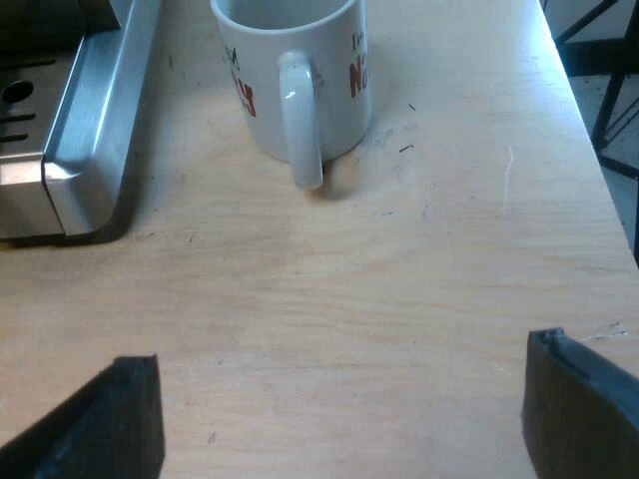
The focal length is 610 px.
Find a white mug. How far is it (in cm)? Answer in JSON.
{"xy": [297, 75], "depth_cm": 30.0}
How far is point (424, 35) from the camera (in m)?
0.439
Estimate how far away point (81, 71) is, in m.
0.363
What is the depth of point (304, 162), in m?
0.320
